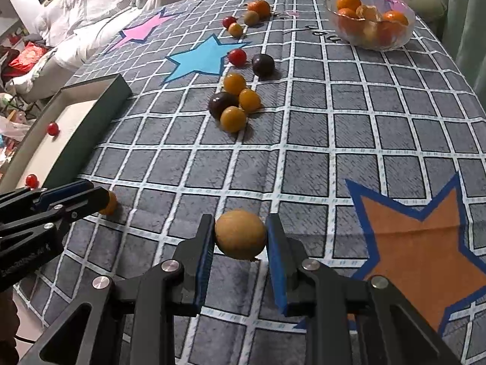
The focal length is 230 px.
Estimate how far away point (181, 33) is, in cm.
37.7
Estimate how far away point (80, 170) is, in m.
0.23
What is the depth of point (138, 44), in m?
0.41
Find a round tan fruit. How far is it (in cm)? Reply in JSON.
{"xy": [241, 234], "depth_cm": 10.3}
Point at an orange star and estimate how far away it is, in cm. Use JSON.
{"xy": [421, 245], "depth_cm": 11.1}
